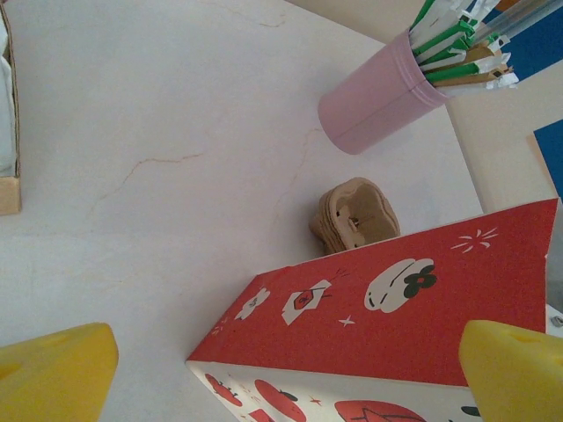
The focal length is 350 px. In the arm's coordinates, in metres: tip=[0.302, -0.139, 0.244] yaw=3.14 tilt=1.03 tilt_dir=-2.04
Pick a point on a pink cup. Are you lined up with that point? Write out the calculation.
Pink cup: pixel (388, 92)
Going straight down, the gripper lands at: (109, 357)
Gap right in the image ≈ 0.237 m
Gap up in the image ≈ 0.293 m
Image right, in the arm's axes = (cos(yaw), sin(yaw)) = (cos(3.14), sin(3.14)) = (-1.000, 0.002)
Image up, in the arm's axes = (-sin(yaw), cos(yaw)) = (-0.002, -1.000)
Move = gap right × image right + gap up × image up = 0.237 × (-1.000, 0.002) + 0.293 × (-0.002, -1.000) = (-0.238, -0.293) m
New position = tip + move = (0.302, -0.139) + (-0.238, -0.293) = (0.064, -0.432) m
Length of the move = √((-0.238)² + (-0.293)²) = 0.377 m
Lined up (within 0.02 m)? 0.377 ≥ 0.02, so no
